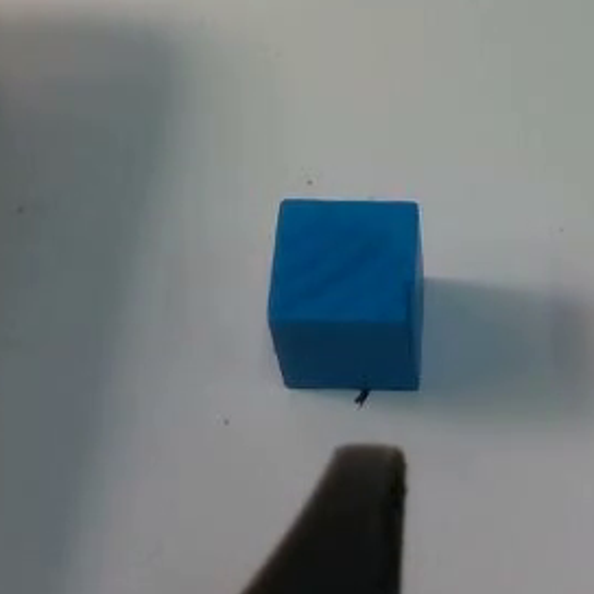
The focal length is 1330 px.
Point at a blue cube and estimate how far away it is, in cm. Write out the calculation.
Location: (350, 274)
Opposite edges: (344, 386), (348, 200)
Apparent size = √((348 − 344)² + (386 − 200)²) = 186 px
Real size ≈ 6.3 cm
Distance from the camera = focal length × real size ÷ apparent size = 1330 × 6.3 ÷ 186 = 45.0 cm
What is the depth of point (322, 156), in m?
0.517
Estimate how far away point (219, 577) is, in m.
0.416
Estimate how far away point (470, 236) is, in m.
0.494
